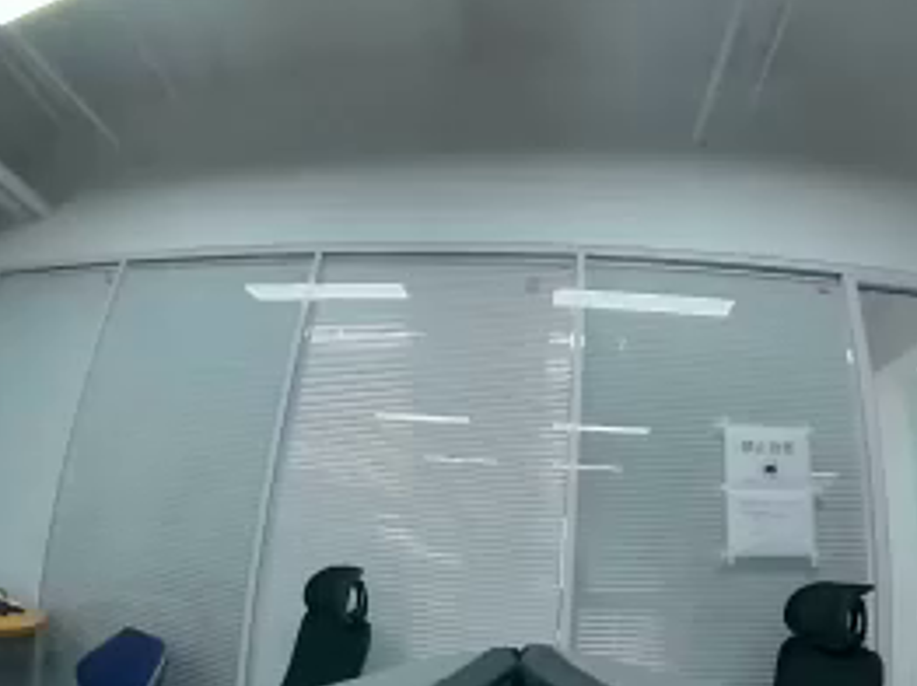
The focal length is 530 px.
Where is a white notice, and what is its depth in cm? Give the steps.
Position in the image: (768, 498)
Opposite edges: (768, 427), (771, 557)
Span in the image = √((771 - 768)² + (557 - 427)²) = 130 px
Actual span ≈ 44.1 cm
Distance from the camera = focal length × actual span / span in the image = 530 × 44.1 / 130 = 179.8 cm
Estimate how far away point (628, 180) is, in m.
2.086
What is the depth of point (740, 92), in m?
2.192
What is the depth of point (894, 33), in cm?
187.8
